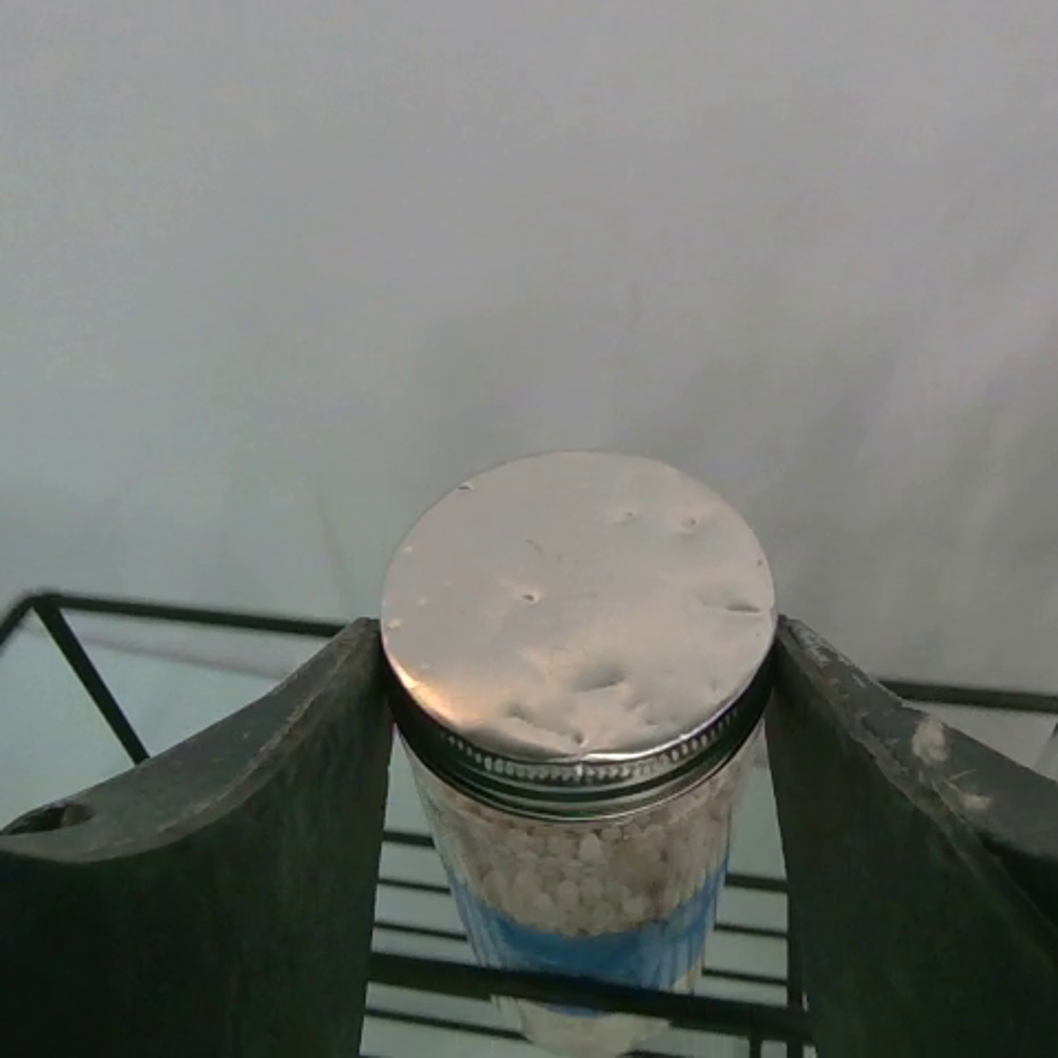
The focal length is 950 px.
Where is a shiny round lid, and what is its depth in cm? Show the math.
Position in the image: (576, 611)
Opposite edges: (382, 633), (772, 633)
Apparent size = 772 - 382 = 390 px
Actual size ≈ 5.3 cm
Distance = focal length * actual size / apparent size = 950 * 5.3 / 390 = 12.9 cm
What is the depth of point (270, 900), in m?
0.081
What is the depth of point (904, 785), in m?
0.083
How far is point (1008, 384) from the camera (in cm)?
31.6
